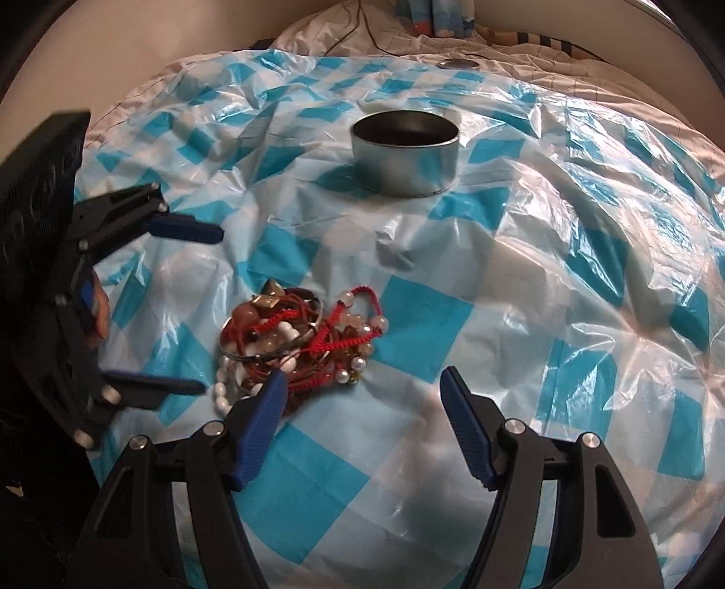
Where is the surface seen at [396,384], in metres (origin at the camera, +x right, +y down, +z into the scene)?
(0.016, 0.041, 0.137)

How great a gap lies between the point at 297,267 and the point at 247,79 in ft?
1.65

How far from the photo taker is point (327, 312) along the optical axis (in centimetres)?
17.4

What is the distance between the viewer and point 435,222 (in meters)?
0.19

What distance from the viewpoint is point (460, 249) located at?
169 mm

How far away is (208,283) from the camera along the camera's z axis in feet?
0.62

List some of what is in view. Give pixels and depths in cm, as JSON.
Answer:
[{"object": "sheet", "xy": [567, 236], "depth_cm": 16.3}, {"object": "tin", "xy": [406, 152], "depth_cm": 18.7}]

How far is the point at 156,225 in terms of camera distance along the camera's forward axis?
0.452 ft

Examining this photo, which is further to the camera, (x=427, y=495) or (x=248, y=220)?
(x=248, y=220)

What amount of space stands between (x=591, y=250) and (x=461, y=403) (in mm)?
170

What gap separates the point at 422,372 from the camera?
138mm

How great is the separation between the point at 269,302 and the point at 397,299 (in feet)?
0.26

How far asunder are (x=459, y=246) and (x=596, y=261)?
0.11 meters

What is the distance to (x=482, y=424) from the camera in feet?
0.25

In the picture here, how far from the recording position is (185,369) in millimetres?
150

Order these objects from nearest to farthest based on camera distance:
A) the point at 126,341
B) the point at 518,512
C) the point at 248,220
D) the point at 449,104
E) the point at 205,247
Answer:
the point at 518,512 < the point at 126,341 < the point at 205,247 < the point at 248,220 < the point at 449,104

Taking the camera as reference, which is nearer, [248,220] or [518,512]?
[518,512]

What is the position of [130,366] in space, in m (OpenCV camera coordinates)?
(-0.173, 0.046, 0.149)
